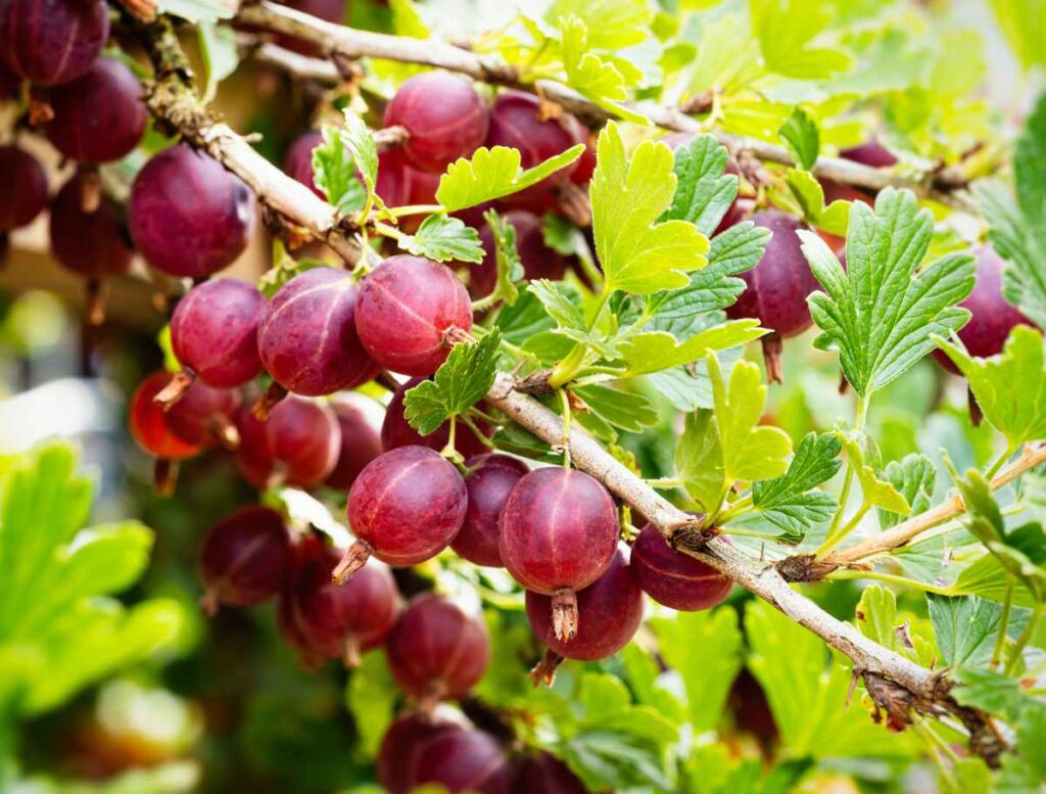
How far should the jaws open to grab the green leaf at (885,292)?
Roughly 25 millimetres.
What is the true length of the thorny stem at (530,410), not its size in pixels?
Roughly 175 millimetres.
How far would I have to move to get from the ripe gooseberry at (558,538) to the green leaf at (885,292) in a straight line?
Roughly 67 millimetres.
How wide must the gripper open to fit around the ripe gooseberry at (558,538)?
Roughly 17 millimetres.
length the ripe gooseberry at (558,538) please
Roughly 26 millimetres.
